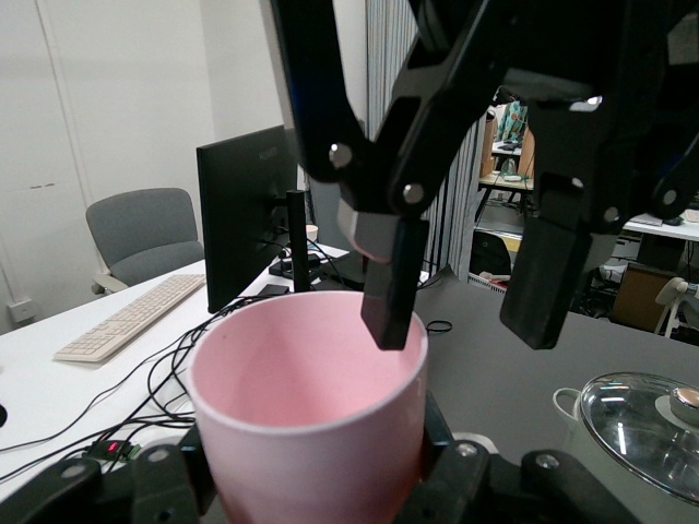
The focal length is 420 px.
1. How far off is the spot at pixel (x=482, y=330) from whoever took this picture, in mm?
Around 1044 mm.
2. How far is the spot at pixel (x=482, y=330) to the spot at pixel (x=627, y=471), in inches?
I'd say 21.4 in.
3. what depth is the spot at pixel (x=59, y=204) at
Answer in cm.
It's 201.2 cm away.
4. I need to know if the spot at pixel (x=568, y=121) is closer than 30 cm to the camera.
Yes
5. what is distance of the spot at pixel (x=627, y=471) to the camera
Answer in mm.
About 509 mm.
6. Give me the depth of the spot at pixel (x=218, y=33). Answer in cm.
Around 234.9 cm.
